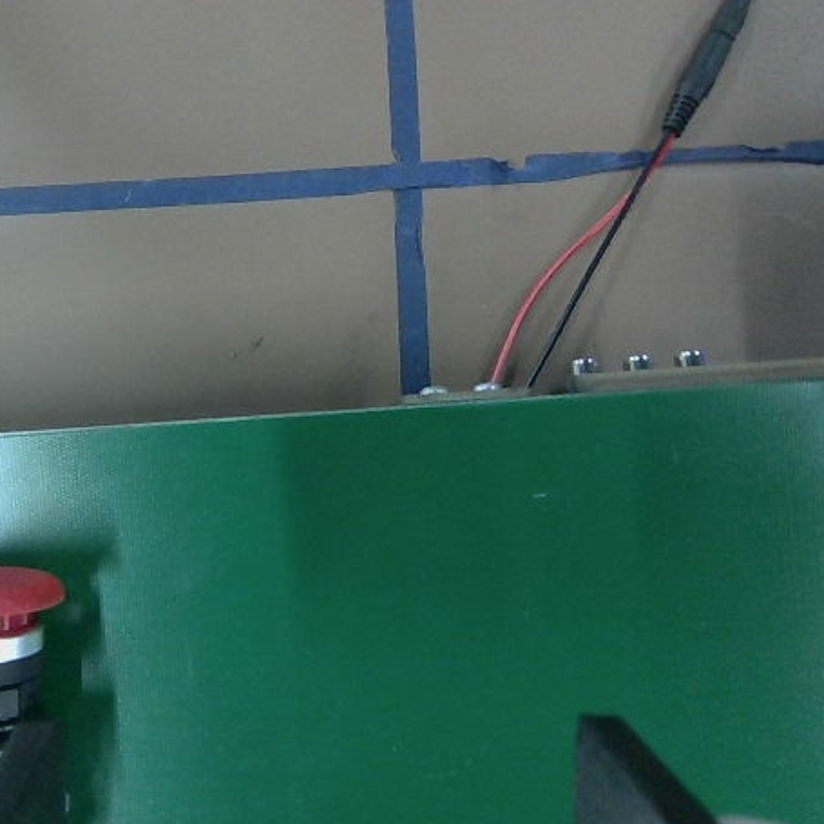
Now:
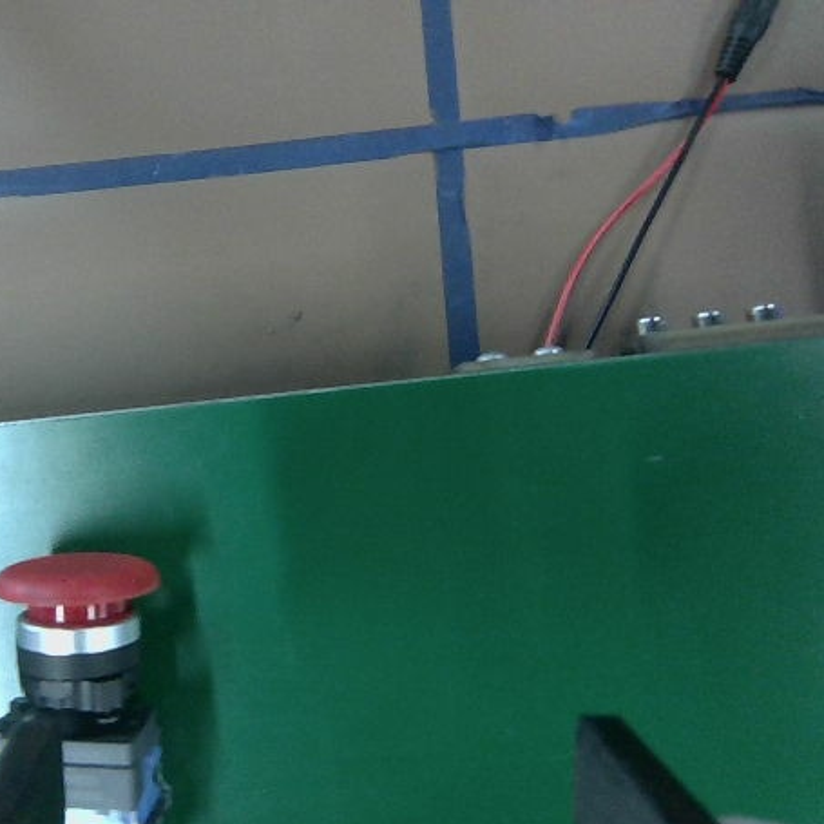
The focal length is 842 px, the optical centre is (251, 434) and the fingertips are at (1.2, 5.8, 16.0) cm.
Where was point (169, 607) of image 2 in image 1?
[78, 621]
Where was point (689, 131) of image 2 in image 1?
[635, 181]
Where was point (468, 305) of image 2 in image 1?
[421, 338]
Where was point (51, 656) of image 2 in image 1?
out of view
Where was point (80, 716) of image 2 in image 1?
out of view
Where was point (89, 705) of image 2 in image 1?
out of view
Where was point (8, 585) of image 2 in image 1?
out of view
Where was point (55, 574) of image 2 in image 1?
out of view
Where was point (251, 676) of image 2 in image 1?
[161, 689]
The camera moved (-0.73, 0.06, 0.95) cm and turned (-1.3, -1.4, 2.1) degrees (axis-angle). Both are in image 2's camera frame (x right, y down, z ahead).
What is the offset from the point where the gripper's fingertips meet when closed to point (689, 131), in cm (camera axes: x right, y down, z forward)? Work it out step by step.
Match in image 1: (635, 181)
Lens distortion: small
Corrected for the turn = (635, 181) rotated by (1.3, 1.4, -2.1) degrees = (653, 142)
Disparity in x = 653 - 689 = -36 px
Pixels from centre = 653 - 251 = 402 px
Depth = (focal length * move right - pixels from centre * move ahead) / disparity = (842 * (-0.73) - 402 * 0.95) / (-36) = (-614.66 - 381.9) / (-36) = -996.56 / (-36) = 27.7 cm
Right of the camera = (x - centre x) * depth / focal length = (689 - 251) * 27.7 / 842 = 14.4 cm
Down from the camera = (y - centre y) * depth / focal length = (131 - 434) * 27.7 / 842 = -10.0 cm
Offset = (right, down, depth) - fingertips = (14.4, -10.0, 27.7) - (1.2, 5.8, 16.0) = (13.2, -15.8, 11.7) cm
Would closing now pinch that exact spot? no
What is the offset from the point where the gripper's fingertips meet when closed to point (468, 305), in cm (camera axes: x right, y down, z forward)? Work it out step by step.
Match in image 1: (421, 338)
Lens distortion: small
Corrected for the turn = (421, 338) rotated by (1.3, 1.4, -2.1) degrees = (439, 311)
Disparity in x = 439 - 468 = -29 px
Pixels from centre = 439 - 251 = 188 px
Depth = (focal length * move right - pixels from centre * move ahead) / disparity = (842 * (-0.73) - 188 * 0.95) / (-29) = (-614.66 - 178.6) / (-29) = -793.26 / (-29) = 27.4 cm
Right of the camera = (x - centre x) * depth / focal length = (468 - 251) * 27.4 / 842 = 7.1 cm
Down from the camera = (y - centre y) * depth / focal length = (305 - 434) * 27.4 / 842 = -4.2 cm
Offset = (right, down, depth) - fingertips = (7.1, -4.2, 27.4) - (1.2, 5.8, 16.0) = (5.9, -10.0, 11.4) cm
Would closing now pinch that exact spot? no
